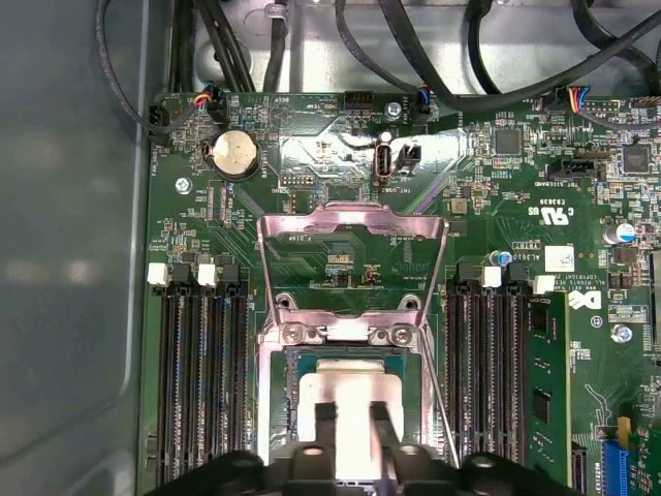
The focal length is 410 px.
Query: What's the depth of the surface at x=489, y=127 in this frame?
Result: 18.5 cm.
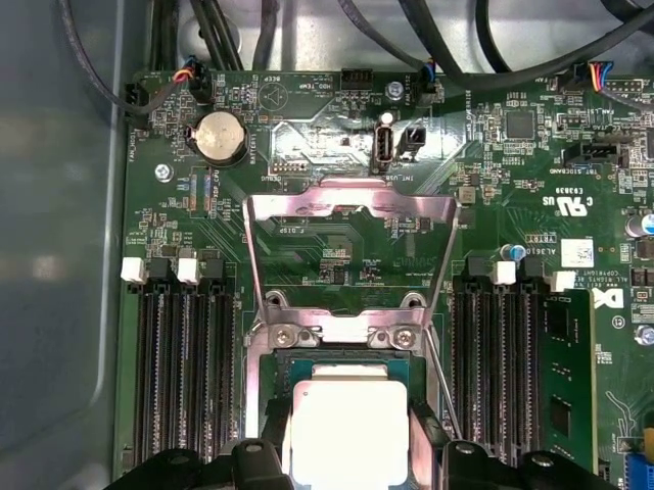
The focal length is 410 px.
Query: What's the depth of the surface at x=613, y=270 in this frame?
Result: 16.2 cm.
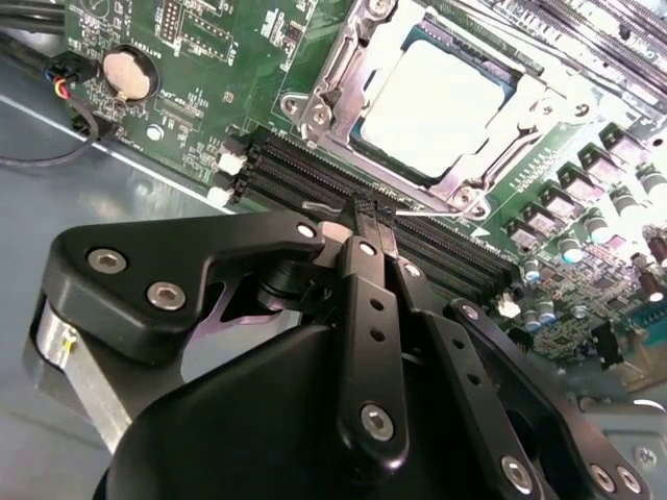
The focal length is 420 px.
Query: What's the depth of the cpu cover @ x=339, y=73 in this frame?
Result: 15.1 cm.
